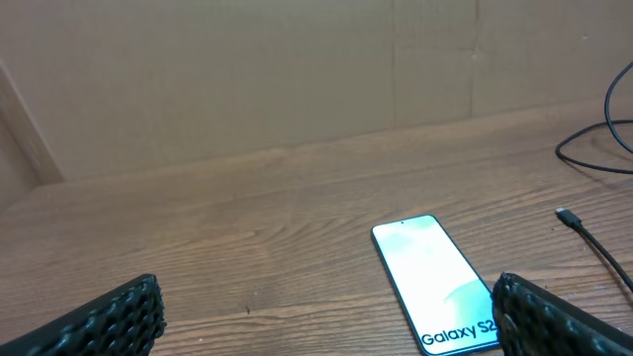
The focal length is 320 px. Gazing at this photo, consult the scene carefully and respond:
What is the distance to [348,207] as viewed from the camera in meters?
0.424

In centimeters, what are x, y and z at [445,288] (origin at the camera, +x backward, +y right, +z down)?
(-28.1, 11.2, 9.7)

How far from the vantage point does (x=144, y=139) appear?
0.607m

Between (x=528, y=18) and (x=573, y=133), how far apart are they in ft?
0.708

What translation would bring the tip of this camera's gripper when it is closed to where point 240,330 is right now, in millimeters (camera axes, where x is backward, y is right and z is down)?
(-189, -67, 102)

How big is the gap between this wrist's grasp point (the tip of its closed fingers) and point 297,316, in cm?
21.3

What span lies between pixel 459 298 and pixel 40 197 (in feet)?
2.362

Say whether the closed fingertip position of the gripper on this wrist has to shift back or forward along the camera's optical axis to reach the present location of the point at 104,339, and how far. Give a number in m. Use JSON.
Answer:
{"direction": "back", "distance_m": 0.026}

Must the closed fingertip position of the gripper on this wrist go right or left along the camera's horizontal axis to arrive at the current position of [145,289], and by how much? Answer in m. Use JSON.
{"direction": "left", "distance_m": 0.044}

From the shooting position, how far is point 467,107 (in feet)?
2.013

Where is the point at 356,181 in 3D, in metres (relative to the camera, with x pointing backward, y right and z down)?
(-0.476, 0.058, 0.004)

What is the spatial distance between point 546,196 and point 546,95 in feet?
1.100

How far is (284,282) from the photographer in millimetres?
326

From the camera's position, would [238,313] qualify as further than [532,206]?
No

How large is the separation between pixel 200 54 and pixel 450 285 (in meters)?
0.514

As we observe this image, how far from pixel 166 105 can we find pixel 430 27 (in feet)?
1.597

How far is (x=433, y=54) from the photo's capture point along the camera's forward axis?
569 mm

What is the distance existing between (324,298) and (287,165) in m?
0.294

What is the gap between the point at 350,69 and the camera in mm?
573

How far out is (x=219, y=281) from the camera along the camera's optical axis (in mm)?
341

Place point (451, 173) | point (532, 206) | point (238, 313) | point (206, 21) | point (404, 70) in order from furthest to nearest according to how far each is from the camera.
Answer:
1. point (404, 70)
2. point (206, 21)
3. point (451, 173)
4. point (532, 206)
5. point (238, 313)

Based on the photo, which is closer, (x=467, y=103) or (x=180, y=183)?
(x=180, y=183)

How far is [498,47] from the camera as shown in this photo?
1.870 ft

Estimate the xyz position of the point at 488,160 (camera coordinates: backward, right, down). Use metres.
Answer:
(-0.472, 0.251, -0.026)

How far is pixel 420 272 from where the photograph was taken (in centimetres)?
30.0

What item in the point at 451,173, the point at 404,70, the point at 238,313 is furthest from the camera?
the point at 404,70

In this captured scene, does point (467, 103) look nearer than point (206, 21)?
No
